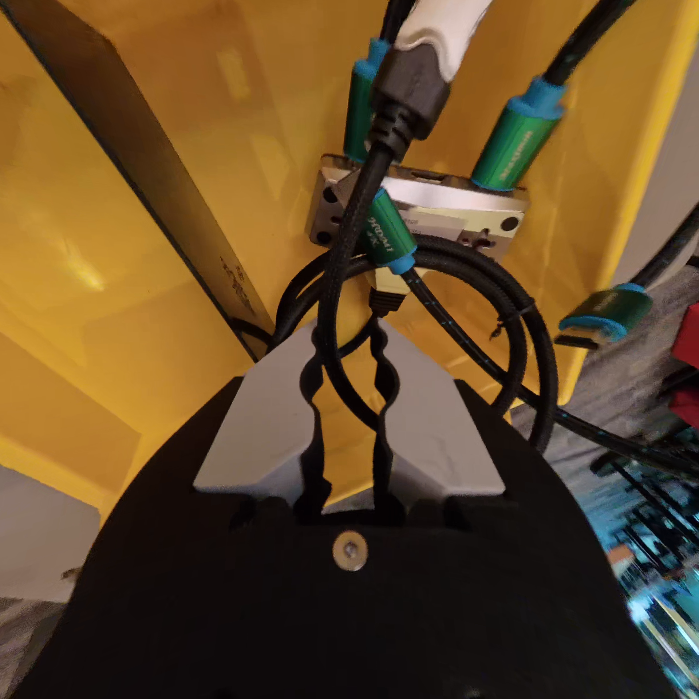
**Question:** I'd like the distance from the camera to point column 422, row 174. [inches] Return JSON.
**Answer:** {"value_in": 4.8}

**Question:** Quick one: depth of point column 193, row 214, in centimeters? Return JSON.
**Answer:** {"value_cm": 12.0}

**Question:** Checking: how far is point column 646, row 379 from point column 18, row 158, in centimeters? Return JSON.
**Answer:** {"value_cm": 282.0}

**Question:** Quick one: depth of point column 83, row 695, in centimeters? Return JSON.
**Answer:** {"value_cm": 3.6}

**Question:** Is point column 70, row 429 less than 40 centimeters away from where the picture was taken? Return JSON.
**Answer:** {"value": true}

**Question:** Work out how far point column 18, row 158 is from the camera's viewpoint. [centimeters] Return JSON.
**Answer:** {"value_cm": 12.5}

